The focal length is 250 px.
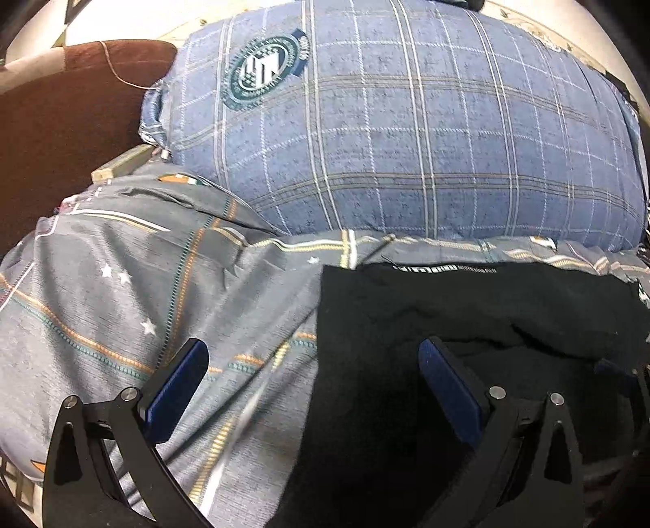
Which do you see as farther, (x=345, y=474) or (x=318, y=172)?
(x=318, y=172)

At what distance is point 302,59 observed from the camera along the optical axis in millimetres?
287

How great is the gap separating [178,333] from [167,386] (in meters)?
0.175

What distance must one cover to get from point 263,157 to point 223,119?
102 millimetres

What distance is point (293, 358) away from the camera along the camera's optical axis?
0.607 feet

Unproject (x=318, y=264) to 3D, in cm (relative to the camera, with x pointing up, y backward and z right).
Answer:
(0.2, -30.6, 0.7)

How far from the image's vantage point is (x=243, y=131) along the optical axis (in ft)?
1.111

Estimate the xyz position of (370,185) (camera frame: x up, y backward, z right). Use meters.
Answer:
(0.113, -0.335, 0.082)

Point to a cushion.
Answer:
(61, 122)

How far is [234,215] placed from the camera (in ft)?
1.154

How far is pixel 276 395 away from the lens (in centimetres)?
16.4

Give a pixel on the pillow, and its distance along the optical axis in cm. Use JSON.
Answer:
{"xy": [405, 142], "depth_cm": 30.3}

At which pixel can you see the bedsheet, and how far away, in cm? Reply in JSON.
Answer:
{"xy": [161, 293], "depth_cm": 22.8}

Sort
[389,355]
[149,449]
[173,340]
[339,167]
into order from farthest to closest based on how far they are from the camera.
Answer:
1. [339,167]
2. [173,340]
3. [389,355]
4. [149,449]

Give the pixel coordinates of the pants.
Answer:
(467, 325)

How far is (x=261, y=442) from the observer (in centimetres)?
14.0

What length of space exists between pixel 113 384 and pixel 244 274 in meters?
0.191

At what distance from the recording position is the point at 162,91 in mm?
391

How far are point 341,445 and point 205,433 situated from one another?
97 mm

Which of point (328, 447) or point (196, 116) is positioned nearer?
point (328, 447)

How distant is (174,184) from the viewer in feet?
1.036
